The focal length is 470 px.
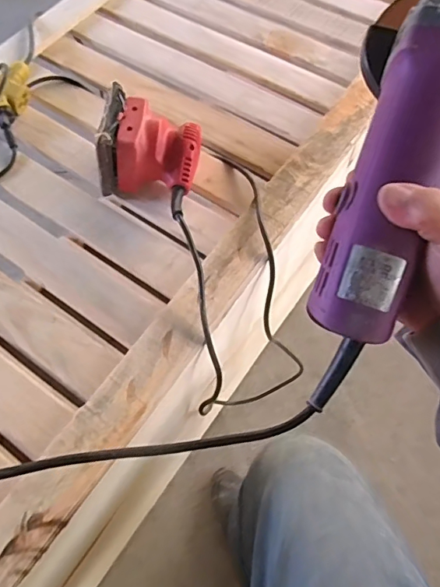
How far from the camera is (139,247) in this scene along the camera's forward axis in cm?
63.1

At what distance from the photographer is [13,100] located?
2.336ft

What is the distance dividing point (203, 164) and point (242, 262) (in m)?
0.188

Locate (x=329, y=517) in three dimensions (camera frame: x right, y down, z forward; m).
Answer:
(0.115, 0.237, 0.504)

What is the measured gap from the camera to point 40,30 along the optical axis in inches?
32.05

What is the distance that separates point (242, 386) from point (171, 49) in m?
0.721

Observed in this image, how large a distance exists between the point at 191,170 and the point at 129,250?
0.135 m

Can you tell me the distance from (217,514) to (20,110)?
82.4cm

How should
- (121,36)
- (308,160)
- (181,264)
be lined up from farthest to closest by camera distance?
1. (121,36)
2. (308,160)
3. (181,264)

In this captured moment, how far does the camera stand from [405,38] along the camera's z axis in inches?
11.99

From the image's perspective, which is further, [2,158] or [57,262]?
[2,158]

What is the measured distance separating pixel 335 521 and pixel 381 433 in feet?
1.791

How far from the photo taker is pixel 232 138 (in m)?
0.707

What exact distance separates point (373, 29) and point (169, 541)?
95.6 cm

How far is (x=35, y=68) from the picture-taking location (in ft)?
2.511

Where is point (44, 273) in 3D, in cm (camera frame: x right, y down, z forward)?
(-23.0, -2.6, 60.5)

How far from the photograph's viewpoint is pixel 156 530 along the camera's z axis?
3.189 feet

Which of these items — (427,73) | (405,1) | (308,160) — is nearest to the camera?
(427,73)

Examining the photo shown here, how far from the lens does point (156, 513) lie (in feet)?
3.237

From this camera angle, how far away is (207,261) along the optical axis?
1.966ft

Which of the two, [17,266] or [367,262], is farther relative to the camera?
[17,266]

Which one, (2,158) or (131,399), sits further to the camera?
(2,158)

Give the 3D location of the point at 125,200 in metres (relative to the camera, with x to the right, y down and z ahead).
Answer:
(-0.133, -0.132, 0.655)
